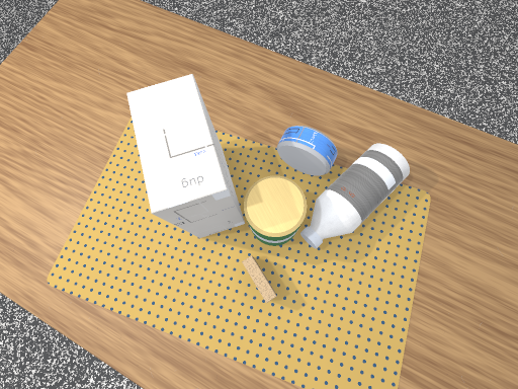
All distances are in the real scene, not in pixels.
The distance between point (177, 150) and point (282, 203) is 13 centimeters.
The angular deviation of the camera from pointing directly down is 17°.
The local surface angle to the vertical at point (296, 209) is 90°.
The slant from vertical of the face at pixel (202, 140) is 90°.
